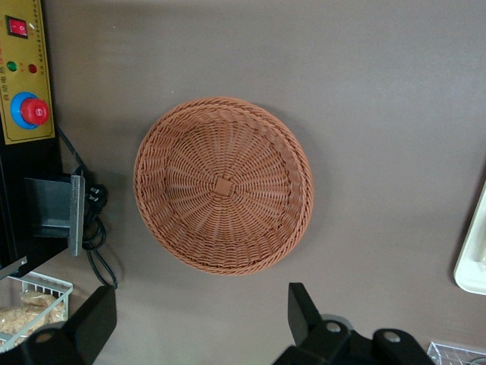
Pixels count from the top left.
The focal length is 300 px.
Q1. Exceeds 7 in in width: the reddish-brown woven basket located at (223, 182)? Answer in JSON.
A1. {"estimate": true}

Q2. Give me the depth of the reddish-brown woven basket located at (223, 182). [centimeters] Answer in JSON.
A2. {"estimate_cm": 49.8}

